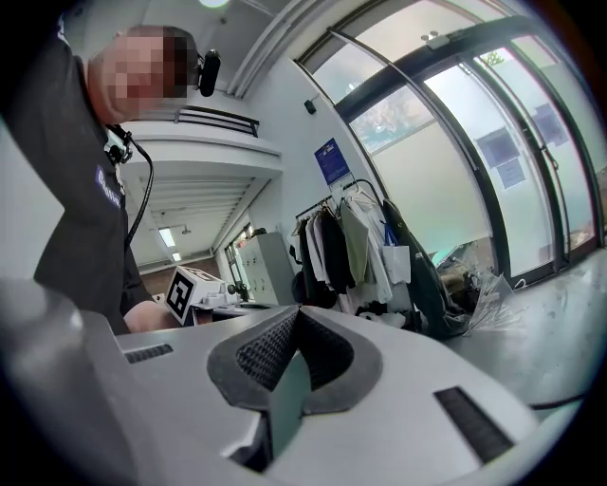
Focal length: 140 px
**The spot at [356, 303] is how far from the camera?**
1.33m

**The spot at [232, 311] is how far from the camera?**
0.16m

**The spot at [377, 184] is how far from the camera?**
1.36m

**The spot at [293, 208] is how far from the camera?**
1.99m

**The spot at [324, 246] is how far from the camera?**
1.14m

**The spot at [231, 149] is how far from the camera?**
1.53m

